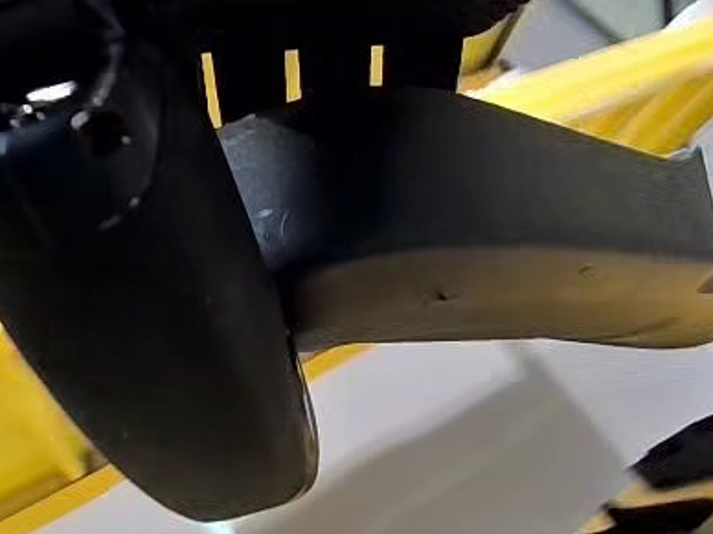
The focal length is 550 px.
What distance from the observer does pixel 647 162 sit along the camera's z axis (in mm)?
114

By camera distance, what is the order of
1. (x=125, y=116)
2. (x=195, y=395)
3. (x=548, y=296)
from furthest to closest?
(x=548, y=296) > (x=195, y=395) > (x=125, y=116)

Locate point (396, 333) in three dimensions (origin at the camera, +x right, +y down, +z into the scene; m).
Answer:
(0.006, 0.011, 0.095)

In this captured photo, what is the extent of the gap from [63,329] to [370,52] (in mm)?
60

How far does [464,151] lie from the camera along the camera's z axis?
0.286 feet

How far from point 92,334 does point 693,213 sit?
0.11 meters

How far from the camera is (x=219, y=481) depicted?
8.5cm

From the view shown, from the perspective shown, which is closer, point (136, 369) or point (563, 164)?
point (136, 369)

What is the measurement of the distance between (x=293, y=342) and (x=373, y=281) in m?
0.01

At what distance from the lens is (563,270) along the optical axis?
9.9cm

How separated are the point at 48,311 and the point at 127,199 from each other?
0.70 inches

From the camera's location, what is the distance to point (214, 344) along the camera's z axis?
0.229 ft

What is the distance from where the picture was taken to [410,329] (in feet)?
0.31

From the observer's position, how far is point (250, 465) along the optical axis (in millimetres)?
85

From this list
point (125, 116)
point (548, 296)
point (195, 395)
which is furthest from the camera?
point (548, 296)

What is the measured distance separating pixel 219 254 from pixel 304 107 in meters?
0.03

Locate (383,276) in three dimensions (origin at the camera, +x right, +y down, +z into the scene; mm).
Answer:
(4, 1, 81)

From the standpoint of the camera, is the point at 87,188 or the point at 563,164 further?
the point at 563,164

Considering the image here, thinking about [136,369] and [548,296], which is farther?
[548,296]

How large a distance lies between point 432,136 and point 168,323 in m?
0.05

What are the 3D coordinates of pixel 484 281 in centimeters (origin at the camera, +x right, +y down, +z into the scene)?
(2.0, 0.2, 9.0)

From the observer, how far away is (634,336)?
0.13 meters

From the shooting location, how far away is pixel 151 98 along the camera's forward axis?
0.06 m
